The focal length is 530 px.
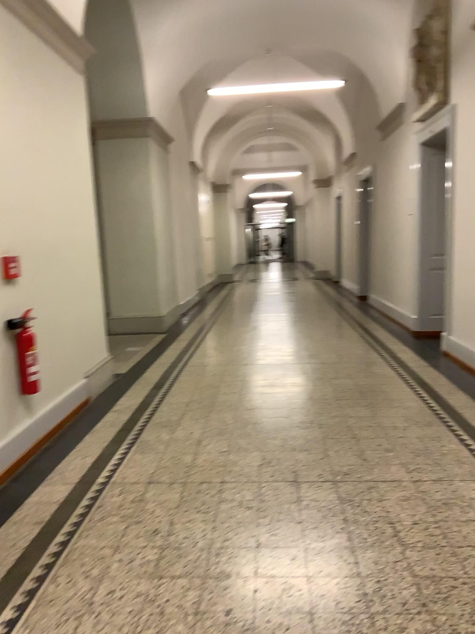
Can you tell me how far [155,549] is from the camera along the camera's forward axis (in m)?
2.23

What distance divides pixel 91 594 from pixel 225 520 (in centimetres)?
69

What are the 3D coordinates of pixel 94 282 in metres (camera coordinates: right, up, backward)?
(-1.30, 0.25, -4.80)

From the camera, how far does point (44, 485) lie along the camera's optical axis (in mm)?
2848

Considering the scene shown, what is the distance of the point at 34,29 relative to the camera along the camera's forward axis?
3.68 meters

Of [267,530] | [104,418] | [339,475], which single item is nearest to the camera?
[267,530]

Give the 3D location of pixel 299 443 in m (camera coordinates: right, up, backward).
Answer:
(0.40, -0.84, -3.30)

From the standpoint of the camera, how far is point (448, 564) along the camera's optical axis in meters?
2.05

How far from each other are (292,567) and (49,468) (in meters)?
1.64

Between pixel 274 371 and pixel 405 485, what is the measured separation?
7.66 ft

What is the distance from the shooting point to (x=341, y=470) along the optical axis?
9.51 ft

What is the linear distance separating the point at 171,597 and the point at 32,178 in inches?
108

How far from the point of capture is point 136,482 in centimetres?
285

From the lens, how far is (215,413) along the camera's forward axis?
391 centimetres

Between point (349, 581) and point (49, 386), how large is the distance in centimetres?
247

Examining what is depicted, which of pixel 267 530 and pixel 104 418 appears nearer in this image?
pixel 267 530

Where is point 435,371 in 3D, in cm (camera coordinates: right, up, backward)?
(183, -57, -484)

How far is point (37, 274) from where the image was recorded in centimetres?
353

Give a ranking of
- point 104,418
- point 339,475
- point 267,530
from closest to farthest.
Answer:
point 267,530 → point 339,475 → point 104,418

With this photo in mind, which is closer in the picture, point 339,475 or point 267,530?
point 267,530

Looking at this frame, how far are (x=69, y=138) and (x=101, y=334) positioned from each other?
178 cm

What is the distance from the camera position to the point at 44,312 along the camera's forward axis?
143 inches
